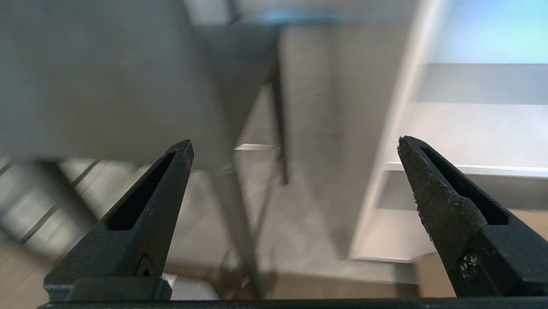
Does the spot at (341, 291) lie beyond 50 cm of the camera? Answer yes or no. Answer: Yes
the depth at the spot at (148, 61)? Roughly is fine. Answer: Approx. 0.25 m
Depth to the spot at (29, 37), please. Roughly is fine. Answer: Approx. 0.25 m
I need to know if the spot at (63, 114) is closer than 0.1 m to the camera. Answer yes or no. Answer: No
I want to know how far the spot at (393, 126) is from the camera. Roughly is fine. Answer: Approx. 0.37 m
